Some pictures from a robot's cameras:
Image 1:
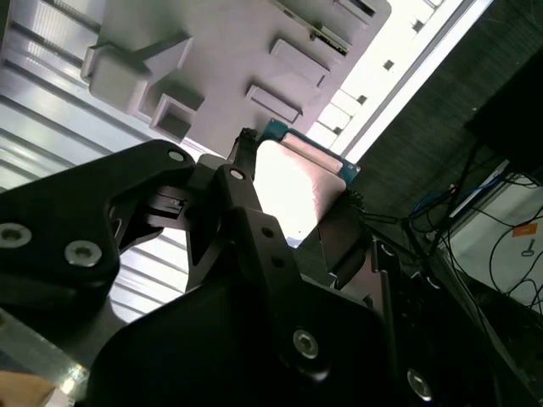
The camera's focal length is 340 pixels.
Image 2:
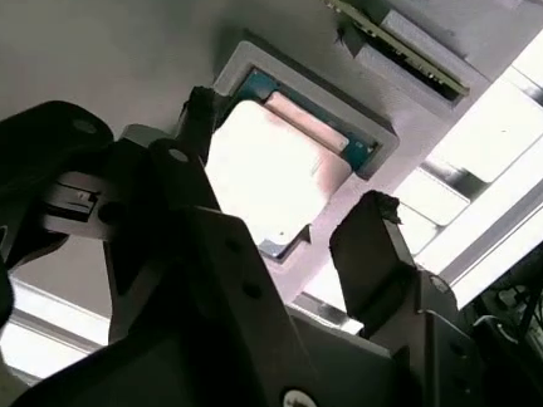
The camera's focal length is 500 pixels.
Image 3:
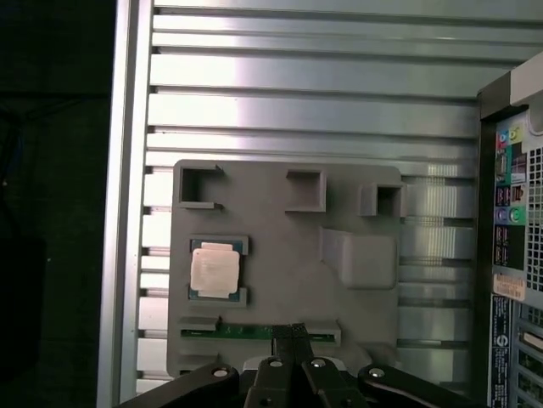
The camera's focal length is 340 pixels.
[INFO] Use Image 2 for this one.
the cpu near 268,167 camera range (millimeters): 157
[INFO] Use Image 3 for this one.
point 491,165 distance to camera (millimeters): 311
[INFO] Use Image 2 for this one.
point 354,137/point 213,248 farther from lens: point 354,137
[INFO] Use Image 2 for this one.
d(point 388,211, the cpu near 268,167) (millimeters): 39
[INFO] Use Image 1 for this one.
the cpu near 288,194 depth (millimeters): 148
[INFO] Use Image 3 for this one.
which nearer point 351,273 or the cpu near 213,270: point 351,273
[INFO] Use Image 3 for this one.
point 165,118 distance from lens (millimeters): 332
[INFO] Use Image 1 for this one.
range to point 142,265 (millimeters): 471
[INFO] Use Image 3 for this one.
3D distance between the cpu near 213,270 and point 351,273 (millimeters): 157
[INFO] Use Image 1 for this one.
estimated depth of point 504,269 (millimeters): 1382
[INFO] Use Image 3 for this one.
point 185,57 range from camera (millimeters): 334
